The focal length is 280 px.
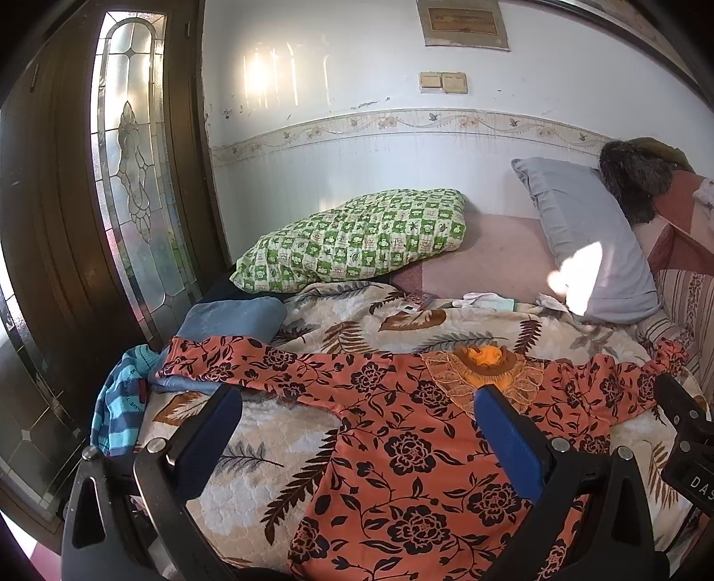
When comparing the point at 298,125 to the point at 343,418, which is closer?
the point at 343,418

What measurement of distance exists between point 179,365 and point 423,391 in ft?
1.561

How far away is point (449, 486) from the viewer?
30.4 cm

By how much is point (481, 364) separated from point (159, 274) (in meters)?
1.159

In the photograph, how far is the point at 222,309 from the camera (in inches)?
26.53

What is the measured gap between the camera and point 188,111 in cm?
82.6

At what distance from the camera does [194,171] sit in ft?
3.202

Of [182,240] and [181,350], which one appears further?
[182,240]

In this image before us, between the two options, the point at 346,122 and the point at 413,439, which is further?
the point at 346,122

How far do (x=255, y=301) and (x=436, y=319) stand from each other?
476 mm

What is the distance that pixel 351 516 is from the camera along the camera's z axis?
27.8 centimetres

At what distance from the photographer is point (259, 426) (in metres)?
0.418

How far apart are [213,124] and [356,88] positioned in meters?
0.726

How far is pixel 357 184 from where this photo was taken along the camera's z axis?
1.015 m

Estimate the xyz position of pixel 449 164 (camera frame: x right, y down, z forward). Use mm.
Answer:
(343, -525, 868)

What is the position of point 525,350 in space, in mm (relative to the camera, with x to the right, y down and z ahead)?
(392, 97, 543)

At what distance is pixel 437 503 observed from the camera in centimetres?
28.4

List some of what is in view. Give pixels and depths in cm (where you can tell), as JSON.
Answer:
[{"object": "leaf-print quilt", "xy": [268, 452], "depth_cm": 37.6}, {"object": "striped blue garment", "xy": [121, 411]}, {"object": "folded blue cloth", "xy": [232, 317], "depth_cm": 63.1}, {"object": "glass door", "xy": [134, 179]}, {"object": "green checked pillow", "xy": [357, 237], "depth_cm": 72.3}]
